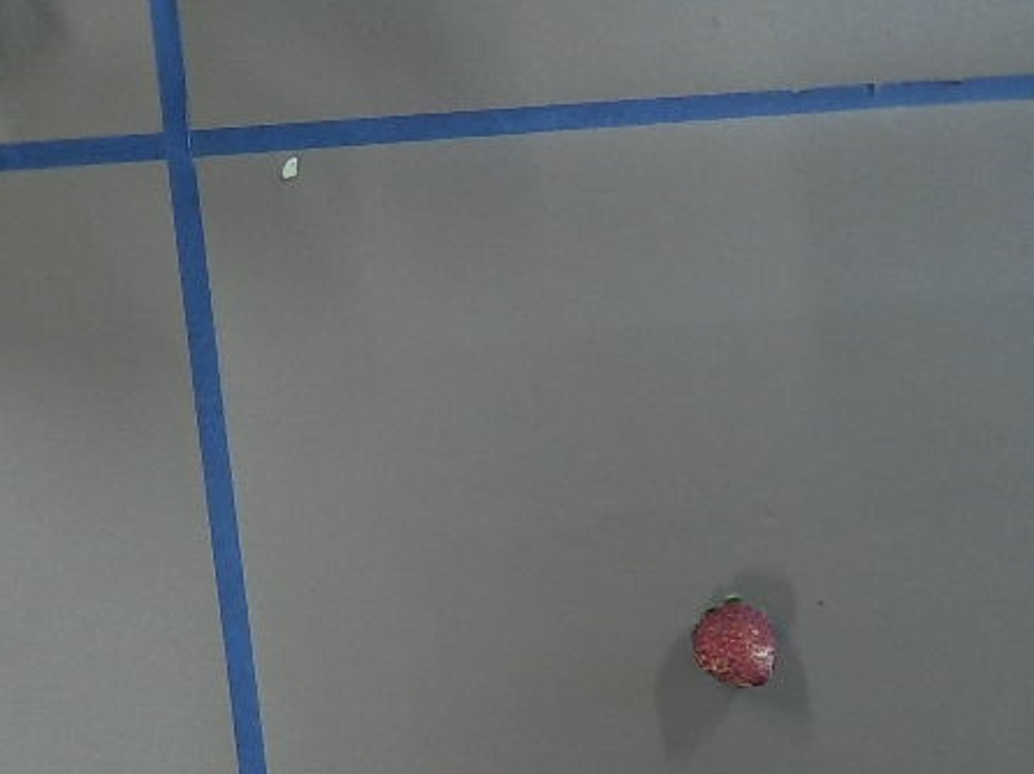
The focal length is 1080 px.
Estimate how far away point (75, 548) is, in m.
0.388
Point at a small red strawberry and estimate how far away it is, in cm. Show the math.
Pixel: (736, 633)
Edges: (701, 622), (772, 666)
Span in pixels = sqrt((772 - 701)^2 + (666 - 622)^2) = 84 px
Physical span: about 3.0 cm
Depth = focal length * physical span / span in pixels = 1080 * 3.0 / 84 = 38.6 cm
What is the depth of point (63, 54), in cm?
38.5
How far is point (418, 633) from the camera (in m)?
0.403
